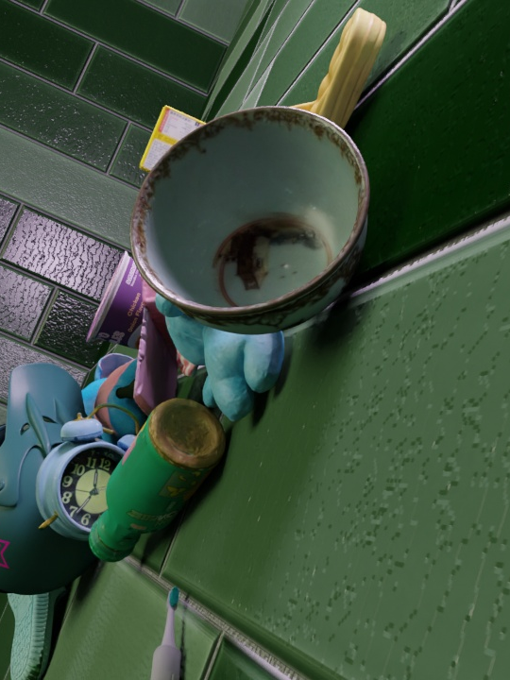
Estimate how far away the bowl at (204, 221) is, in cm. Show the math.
Edges: (130, 221), (367, 221)
Physical size ~ 16.0 cm
Apparent size = 367 - 130 = 237 px
Focal length ~ 870 px
Distance = focal length * physical size / apparent size = 870 * 16.0 / 237 = 58.7 cm
